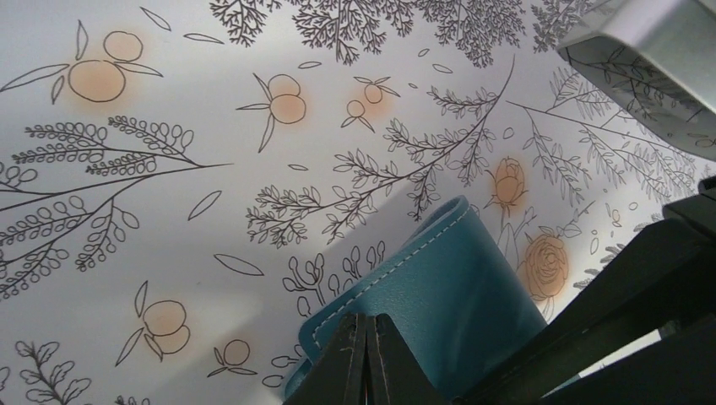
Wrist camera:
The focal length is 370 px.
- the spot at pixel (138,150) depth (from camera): 3.6 in
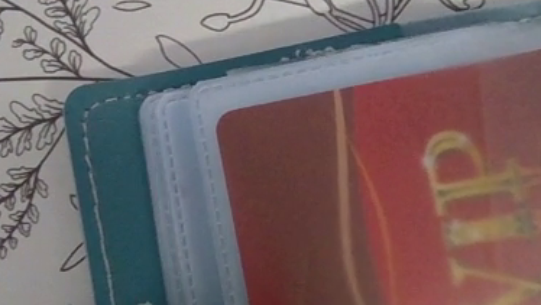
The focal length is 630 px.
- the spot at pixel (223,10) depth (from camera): 4.4 in
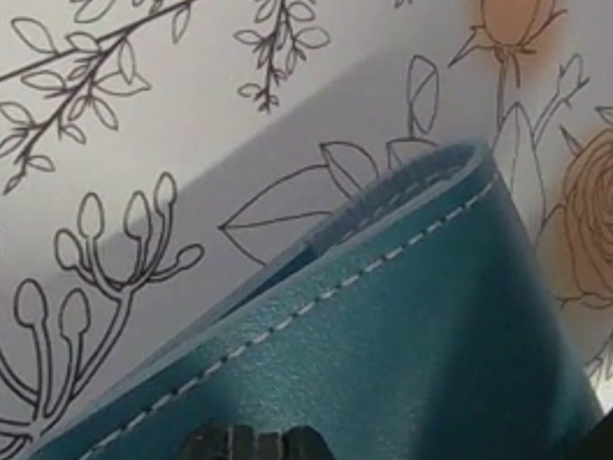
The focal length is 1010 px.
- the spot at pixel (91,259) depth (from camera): 4.2 in
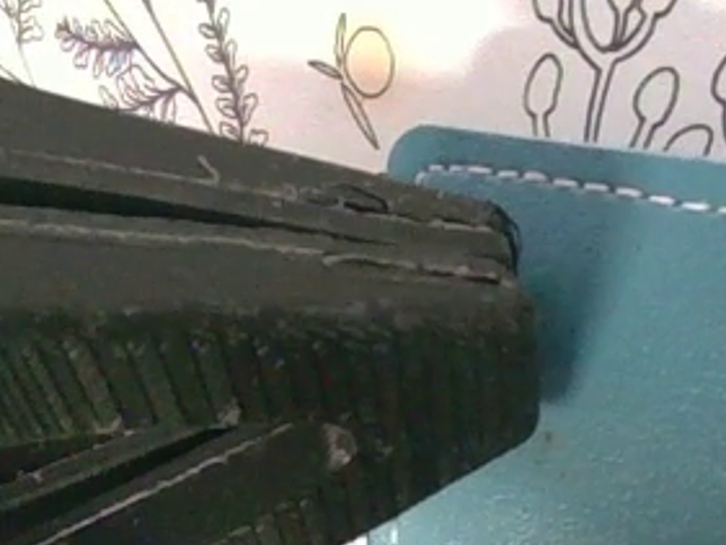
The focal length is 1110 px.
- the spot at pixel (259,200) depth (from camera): 3.0 in
